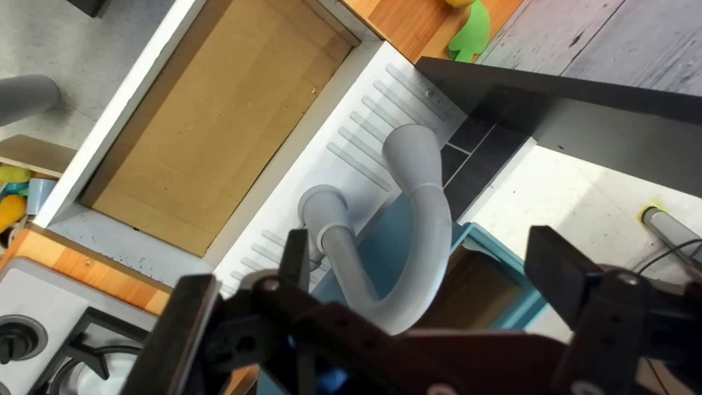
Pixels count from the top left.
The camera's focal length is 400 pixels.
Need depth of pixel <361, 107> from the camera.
The depth of pixel <361, 107> is 15.1 in.

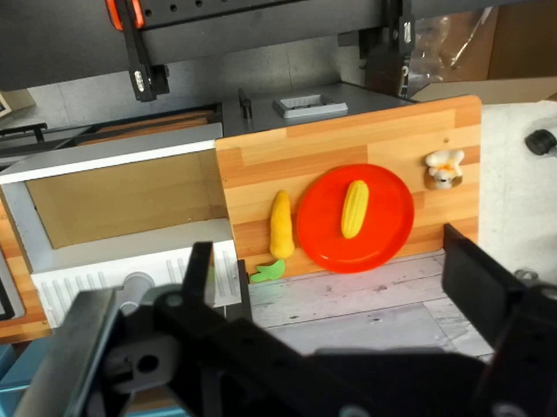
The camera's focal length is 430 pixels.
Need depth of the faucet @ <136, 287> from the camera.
The depth of the faucet @ <136, 287> is 25.2 in.

